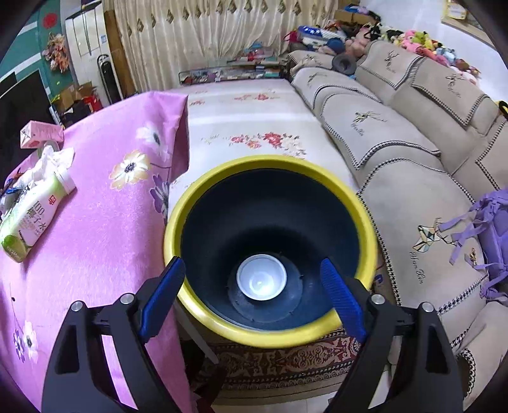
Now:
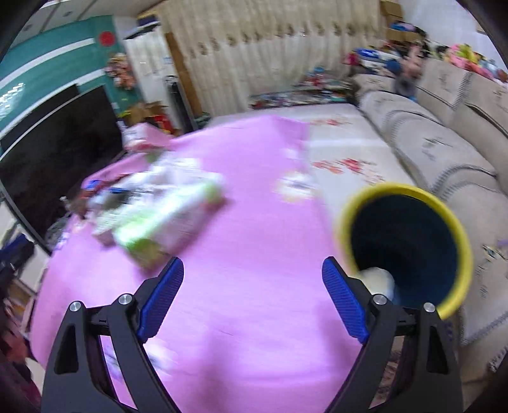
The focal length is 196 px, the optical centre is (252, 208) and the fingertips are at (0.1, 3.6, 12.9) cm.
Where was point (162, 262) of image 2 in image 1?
[27, 254]
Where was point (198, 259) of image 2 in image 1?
[43, 251]
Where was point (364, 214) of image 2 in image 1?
[221, 193]
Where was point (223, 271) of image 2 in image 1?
[56, 262]
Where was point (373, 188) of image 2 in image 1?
[232, 162]
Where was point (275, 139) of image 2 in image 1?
[137, 118]
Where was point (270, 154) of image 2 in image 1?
[124, 136]
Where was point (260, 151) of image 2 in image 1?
[120, 134]
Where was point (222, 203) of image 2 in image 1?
[73, 194]
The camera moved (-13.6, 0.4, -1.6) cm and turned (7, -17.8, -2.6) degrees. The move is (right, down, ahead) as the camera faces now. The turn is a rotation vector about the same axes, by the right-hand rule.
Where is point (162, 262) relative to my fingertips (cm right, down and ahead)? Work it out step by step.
Match in image 1: (27, 254)
Lens distortion: too large to triangulate
Depth ~ 19.8 cm
Right of the camera ~ -10.3 cm
Down from the camera ~ 6.1 cm
Offset = (right, down, depth) - fingertips = (-10.3, 6.1, 19.8) - (0.1, 3.6, 12.9) = (-10.4, 2.5, 6.9) cm
Between the fingers? no
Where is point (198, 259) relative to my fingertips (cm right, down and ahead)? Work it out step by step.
Match in image 1: (43, 251)
Lens distortion: too large to triangulate
Depth ~ 20.9 cm
Right of the camera ~ -6.2 cm
Down from the camera ~ 5.7 cm
Offset = (right, down, depth) - fingertips = (-6.2, 5.7, 20.9) - (0.1, 3.6, 12.9) = (-6.3, 2.1, 8.0) cm
Between the fingers? no
